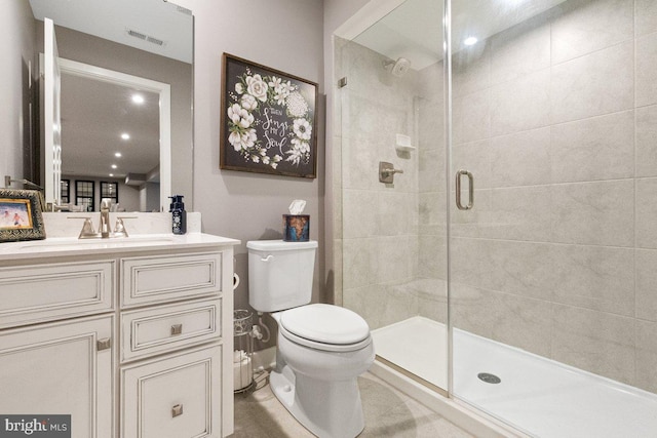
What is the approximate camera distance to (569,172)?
168cm

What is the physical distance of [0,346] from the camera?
80 cm

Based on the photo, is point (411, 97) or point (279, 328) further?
point (411, 97)

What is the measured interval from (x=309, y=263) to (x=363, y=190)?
0.70 metres

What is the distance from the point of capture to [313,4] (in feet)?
6.68

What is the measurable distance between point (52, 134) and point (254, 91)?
944 mm

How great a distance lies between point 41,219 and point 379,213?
1.78 metres

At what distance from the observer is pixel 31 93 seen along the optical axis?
1.22 meters

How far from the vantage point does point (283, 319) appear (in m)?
1.36

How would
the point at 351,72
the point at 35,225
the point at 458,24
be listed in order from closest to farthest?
the point at 35,225 → the point at 458,24 → the point at 351,72

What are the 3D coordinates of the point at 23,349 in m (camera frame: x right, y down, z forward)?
(-0.83, 0.36, 0.83)

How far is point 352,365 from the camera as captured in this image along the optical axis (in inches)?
46.3

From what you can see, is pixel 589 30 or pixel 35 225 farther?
pixel 589 30

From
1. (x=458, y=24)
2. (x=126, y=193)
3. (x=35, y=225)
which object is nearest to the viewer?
(x=35, y=225)

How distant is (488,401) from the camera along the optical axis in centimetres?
140

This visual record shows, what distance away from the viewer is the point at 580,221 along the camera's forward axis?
65.5 inches

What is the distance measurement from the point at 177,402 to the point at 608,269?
209cm

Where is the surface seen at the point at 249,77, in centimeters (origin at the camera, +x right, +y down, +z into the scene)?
(-45, -81, 173)

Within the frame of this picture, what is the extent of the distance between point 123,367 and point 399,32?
2.22 m

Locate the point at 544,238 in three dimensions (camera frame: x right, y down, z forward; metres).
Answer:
(1.27, 0.11, 1.79)

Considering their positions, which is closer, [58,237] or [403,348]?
[58,237]

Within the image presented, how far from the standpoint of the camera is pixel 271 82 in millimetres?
1803

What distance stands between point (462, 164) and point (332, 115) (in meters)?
0.88
